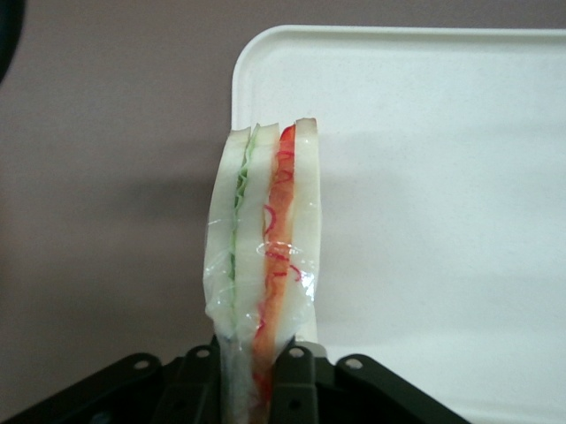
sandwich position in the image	(263, 275)
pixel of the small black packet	no small black packet in this image
